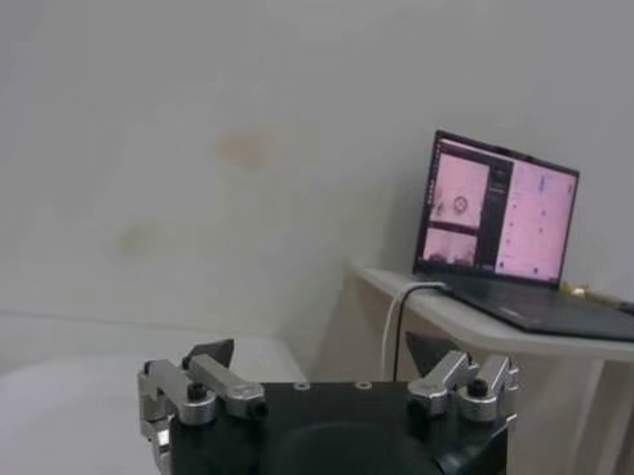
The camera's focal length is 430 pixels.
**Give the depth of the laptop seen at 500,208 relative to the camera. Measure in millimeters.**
Somewhere near 823 millimeters.

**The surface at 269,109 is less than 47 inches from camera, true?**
Yep

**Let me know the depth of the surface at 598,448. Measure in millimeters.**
Roughly 933 millimeters.

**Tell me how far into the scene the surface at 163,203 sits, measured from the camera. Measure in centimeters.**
Approximately 69.4 centimeters.

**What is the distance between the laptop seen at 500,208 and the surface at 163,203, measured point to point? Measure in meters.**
About 0.617 meters, straight-line.

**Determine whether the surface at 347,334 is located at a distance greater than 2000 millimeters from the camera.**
Nope

